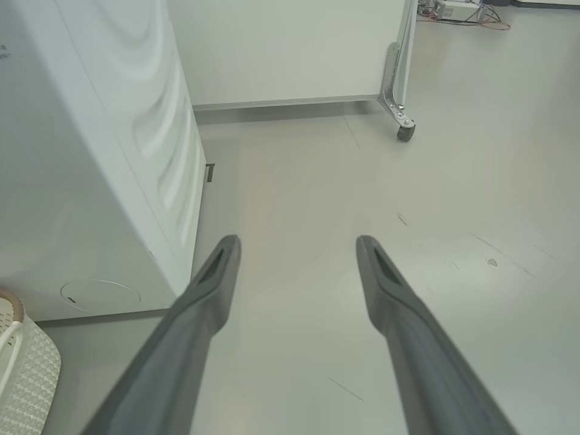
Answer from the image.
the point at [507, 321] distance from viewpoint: 18.8in
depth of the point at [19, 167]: 10.3in
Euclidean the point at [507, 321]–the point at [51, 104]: 25.9in
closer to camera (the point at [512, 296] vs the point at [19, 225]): The point at [19, 225]
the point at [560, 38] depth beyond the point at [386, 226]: 46.2in
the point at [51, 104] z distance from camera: 9.1in
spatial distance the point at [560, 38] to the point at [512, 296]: 86.2in
